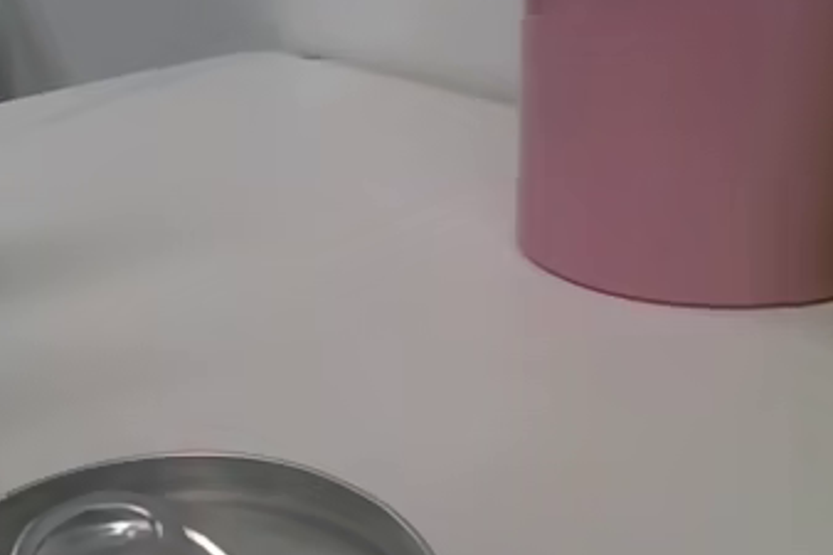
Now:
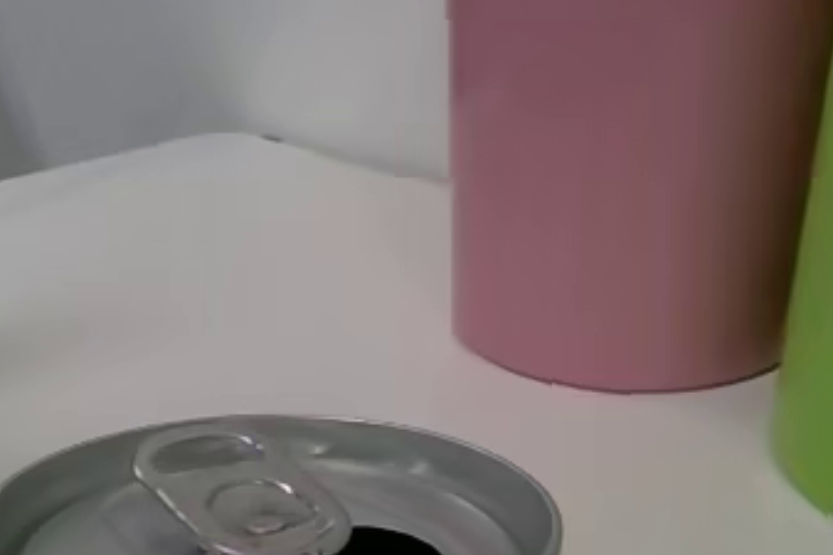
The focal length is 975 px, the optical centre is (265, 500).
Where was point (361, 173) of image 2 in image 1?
[407, 89]
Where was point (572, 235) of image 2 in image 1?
[661, 130]
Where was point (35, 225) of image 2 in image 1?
[62, 140]
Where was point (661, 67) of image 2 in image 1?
out of view
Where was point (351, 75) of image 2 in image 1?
out of view
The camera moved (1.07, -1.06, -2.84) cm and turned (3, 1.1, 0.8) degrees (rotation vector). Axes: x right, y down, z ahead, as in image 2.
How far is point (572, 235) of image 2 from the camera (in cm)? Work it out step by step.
Match in image 1: (661, 130)
Lens distortion: small
Without the rotation = (661, 130) rotated by (-3, -1.1, -0.8) degrees = (628, 185)
Parallax in x = 628 - 572 = 56 px
Pixels from centre = 628 - 265 = 363 px
Depth = (focal length * move right - pixels from centre * move ahead) / parallax = (975 * 1.07 - 363 * (-2.84)) / 56 = (1043.25 - (-1030.92)) / 56 = 2074.17 / 56 = 37.0 cm
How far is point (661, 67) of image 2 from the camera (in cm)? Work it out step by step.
Match in image 1: out of view, so can't triangulate
Depth by eye: about 31.8 cm
